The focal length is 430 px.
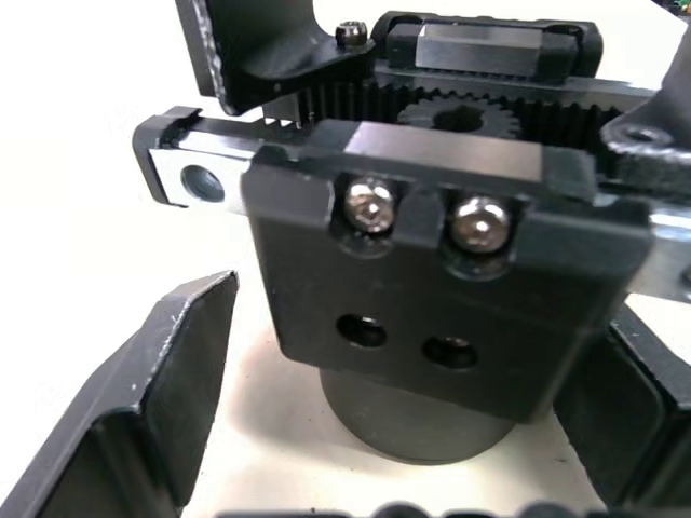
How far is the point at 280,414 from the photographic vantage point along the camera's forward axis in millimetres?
92

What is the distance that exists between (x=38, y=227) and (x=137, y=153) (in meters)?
0.10

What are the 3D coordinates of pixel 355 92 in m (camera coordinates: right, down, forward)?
(0.002, -0.028, 0.071)

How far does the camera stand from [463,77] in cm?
7.2

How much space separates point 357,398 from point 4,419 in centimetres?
7.6

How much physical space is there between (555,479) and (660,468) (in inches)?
0.87

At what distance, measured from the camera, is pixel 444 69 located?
73 mm

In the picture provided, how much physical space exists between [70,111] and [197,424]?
19.3 centimetres

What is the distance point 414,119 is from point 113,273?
0.326ft

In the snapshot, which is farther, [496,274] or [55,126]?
[55,126]

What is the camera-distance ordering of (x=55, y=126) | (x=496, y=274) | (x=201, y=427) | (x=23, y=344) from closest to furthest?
1. (x=496, y=274)
2. (x=201, y=427)
3. (x=23, y=344)
4. (x=55, y=126)

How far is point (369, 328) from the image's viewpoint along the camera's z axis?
2.53 inches

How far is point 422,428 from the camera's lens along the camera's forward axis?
84mm

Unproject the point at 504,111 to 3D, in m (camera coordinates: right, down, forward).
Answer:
(0.026, -0.024, 0.070)

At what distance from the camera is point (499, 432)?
0.08 m

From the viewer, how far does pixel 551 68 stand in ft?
0.23

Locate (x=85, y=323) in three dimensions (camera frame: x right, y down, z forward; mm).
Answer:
(-68, 17, 110)

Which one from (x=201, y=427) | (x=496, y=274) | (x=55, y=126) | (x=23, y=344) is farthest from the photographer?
(x=55, y=126)

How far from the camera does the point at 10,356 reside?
0.10 m

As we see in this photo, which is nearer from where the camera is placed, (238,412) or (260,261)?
(260,261)

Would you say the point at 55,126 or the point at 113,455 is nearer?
the point at 113,455

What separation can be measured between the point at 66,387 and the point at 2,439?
1.4 centimetres

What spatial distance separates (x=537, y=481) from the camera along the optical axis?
7.9 cm
